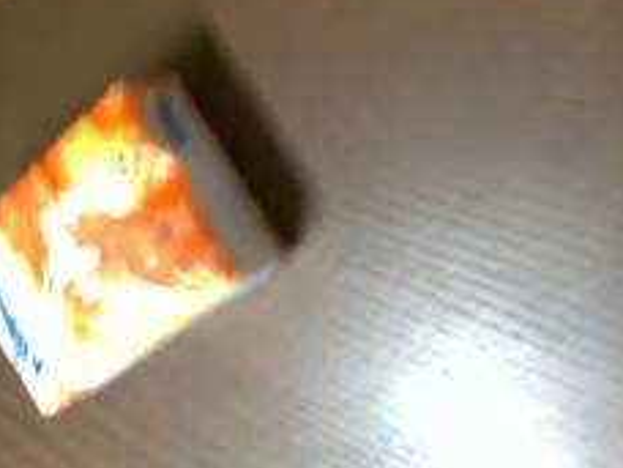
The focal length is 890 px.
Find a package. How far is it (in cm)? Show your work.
Location: (121, 239)
Edges: (47, 152), (170, 336)
Size in the image = √((170 − 47)² + (336 − 152)²) = 221 px
Physical size ≈ 5.1 cm
Distance = focal length × physical size / size in the image = 890 × 5.1 / 221 = 20.5 cm
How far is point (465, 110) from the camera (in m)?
0.183
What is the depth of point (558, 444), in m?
0.187
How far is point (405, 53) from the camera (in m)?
0.187
